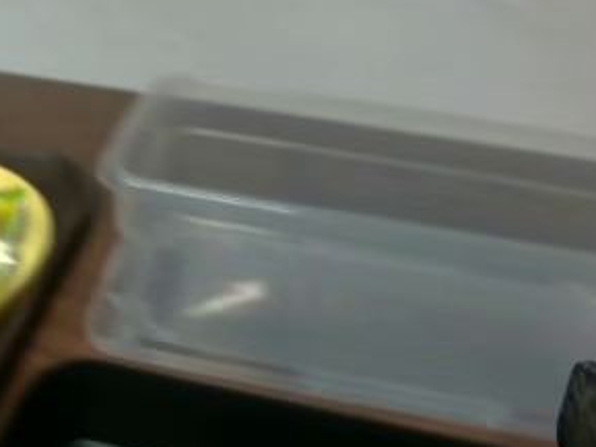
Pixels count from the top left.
- I want the one farther from the camera, the spot at pixel (574, 307) or the spot at pixel (75, 139).
- The spot at pixel (75, 139).
- Distance between the spot at pixel (508, 342) and the spot at pixel (594, 69) please
- About 310 mm.
- Check the photo: how much farther is the spot at pixel (594, 69) than the spot at pixel (262, 334)?
- About 233 mm.
- Tell me how far into the scene the spot at pixel (250, 281) sits, measured from the camera.
- About 379 mm.
- In this picture, how far from the camera is the spot at pixel (31, 227)?
- About 385 mm.
- Find the distance between the spot at pixel (508, 342) and the camera.
- About 381 mm.
